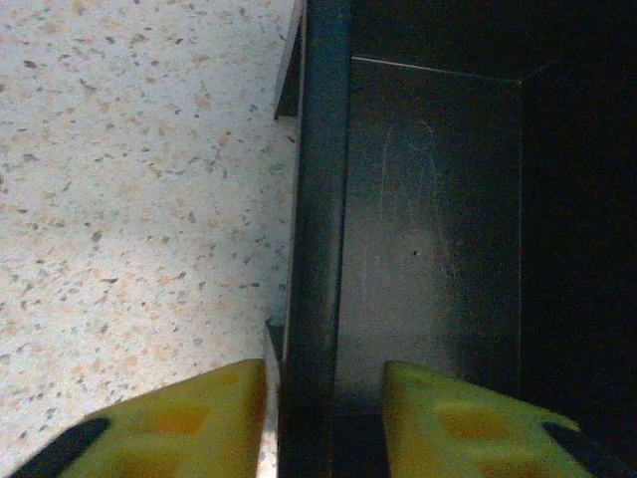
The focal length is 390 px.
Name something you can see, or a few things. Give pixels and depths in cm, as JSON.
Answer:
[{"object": "black bin", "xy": [318, 199], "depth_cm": 7.5}]

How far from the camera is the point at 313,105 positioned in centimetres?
7.6

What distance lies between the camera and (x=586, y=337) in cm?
13.7

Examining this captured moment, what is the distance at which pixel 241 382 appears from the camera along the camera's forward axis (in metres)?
0.076

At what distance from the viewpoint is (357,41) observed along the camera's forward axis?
0.491 feet

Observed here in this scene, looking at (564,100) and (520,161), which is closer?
(564,100)

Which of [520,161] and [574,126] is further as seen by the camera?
[520,161]

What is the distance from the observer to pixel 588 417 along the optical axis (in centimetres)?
13.5

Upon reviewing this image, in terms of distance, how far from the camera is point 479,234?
162 mm

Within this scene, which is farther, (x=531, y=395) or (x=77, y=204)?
(x=531, y=395)

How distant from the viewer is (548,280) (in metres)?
0.153

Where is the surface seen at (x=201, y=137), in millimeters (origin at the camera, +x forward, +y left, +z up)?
(147, 44, 38)

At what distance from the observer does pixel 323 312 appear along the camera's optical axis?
2.92 inches

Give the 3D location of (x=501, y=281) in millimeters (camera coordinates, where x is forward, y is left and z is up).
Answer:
(164, -78, -18)

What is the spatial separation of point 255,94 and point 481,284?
0.121m

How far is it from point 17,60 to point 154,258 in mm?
85

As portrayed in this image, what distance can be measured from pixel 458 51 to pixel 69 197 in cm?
15.7

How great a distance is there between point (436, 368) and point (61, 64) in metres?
0.184
